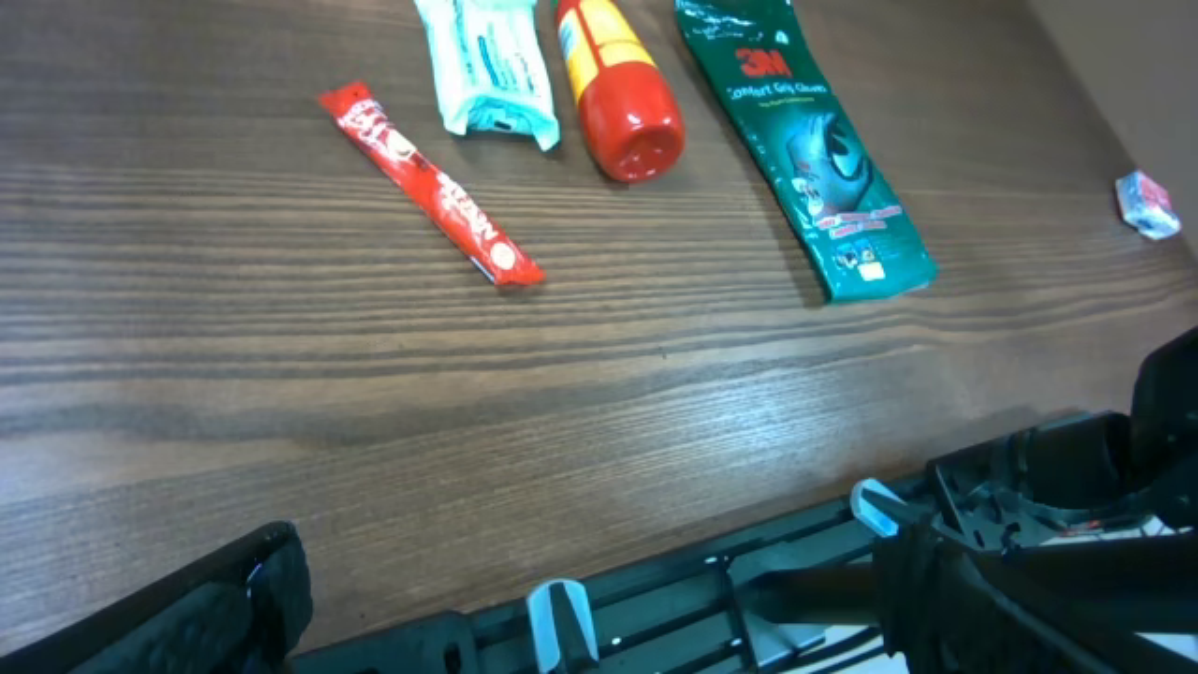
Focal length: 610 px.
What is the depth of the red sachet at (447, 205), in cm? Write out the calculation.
Physical span ≈ 14.8 cm
Edge pixels: (337, 90), (522, 284)
Span in pixels = √((522 − 337)² + (284 − 90)²) = 268 px
Distance = focal length × physical span / span in pixels = 610 × 14.8 / 268 = 33.7 cm
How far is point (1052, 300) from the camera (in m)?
0.559
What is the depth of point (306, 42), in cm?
35.2
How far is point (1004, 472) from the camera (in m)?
0.396
